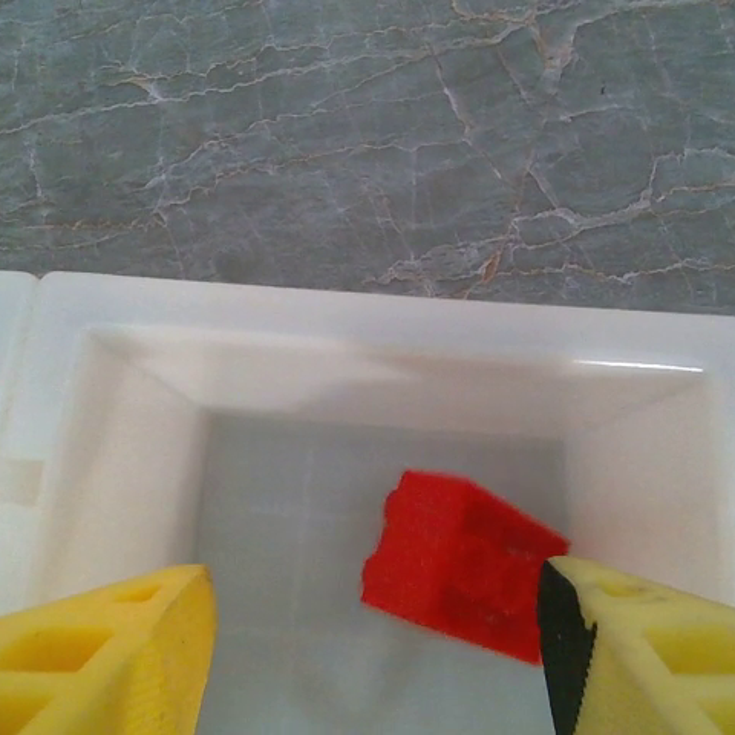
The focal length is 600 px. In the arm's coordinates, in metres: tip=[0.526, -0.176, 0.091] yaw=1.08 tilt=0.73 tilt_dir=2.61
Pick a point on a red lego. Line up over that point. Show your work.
Red lego: at (461, 567)
Spot straight below the gripper: (369, 579)
Gap right in the picture ~ 0.019 m
Gap up in the picture ~ 0.003 m
Picture right, in the arm's axes = (cos(yaw), sin(yaw)) = (cos(1.08), sin(1.08)) = (0.471, 0.882)
Picture up, in the arm's axes = (-sin(yaw), cos(yaw)) = (-0.882, 0.471)
Move = gap right * picture right + gap up * picture up = 0.019 * (0.471, 0.882) + 0.003 * (-0.882, 0.471) = (0.006, 0.018) m
Target = tip + move = (0.526, -0.176) + (0.006, 0.018) = (0.532, -0.158) m
Distance to move = sqrt(0.006**2 + 0.018**2) = 0.019 m
Already lined up (within 0.02 m)? 0.019 < 0.02, so yes
